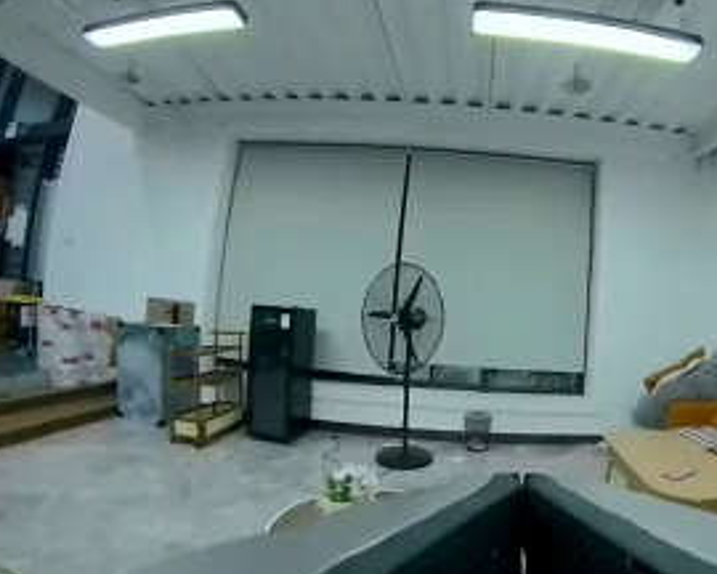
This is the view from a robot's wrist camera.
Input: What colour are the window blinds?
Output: Pale grey or off-white
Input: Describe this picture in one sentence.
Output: A bright room with white walls and large covered windows has a standing fan in the middle, with a tall black cabinet-like unit and a small shelf to its left and a wooden table to its right.
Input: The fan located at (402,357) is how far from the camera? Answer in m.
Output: roughly 3.11 m
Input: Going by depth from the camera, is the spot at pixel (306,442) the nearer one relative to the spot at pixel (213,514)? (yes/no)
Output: no
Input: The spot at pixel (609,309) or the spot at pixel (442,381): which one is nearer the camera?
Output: the spot at pixel (609,309)
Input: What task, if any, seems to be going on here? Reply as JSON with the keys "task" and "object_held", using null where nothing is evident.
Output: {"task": null, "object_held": null}
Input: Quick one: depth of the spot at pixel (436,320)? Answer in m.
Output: roughly 2.68 m
